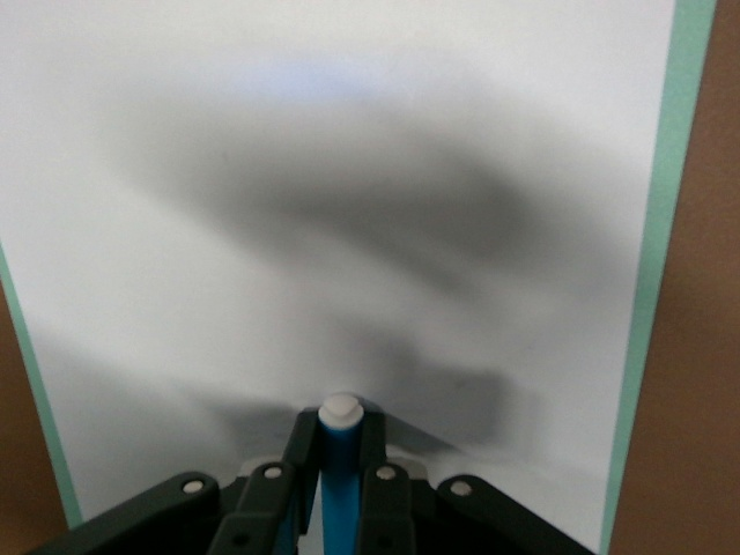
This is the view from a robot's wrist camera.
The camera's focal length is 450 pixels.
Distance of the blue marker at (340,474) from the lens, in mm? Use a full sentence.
Measured from the camera, the blue marker at (340,474) is 165 mm away.
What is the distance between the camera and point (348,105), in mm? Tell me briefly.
The picture puts point (348,105) at a depth of 130 mm.
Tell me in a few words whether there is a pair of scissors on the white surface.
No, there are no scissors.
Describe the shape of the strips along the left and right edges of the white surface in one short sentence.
They are long, narrow and straight.
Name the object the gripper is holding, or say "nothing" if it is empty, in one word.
Marker
